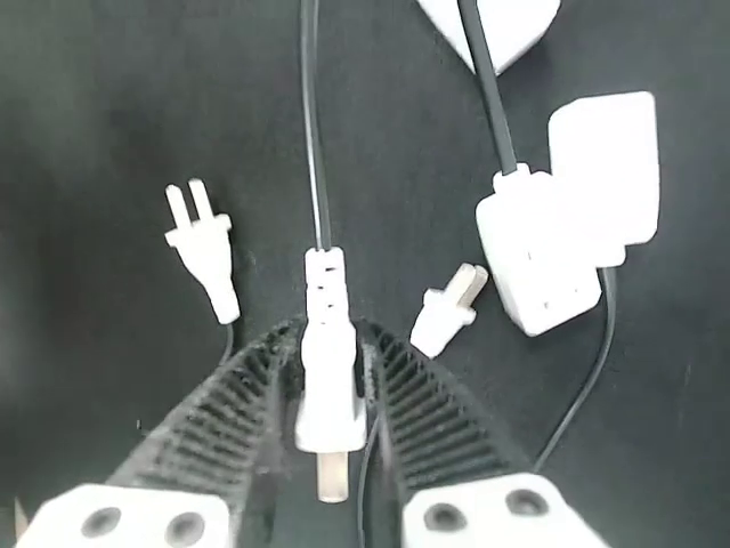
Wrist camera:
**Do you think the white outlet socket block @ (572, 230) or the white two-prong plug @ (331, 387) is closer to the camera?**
the white two-prong plug

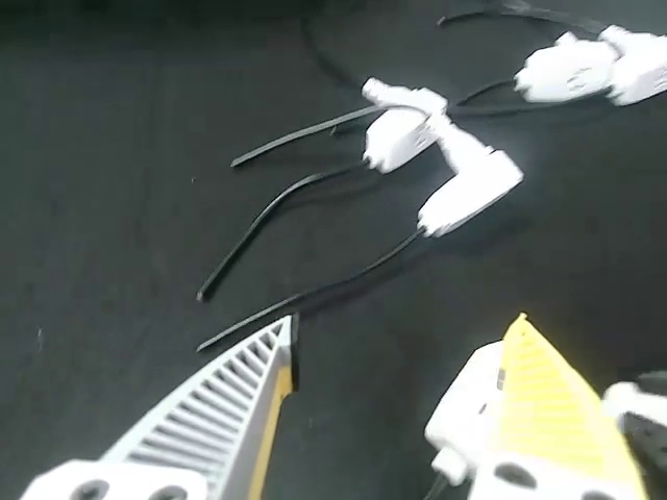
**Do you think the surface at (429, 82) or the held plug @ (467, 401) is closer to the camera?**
the held plug @ (467, 401)

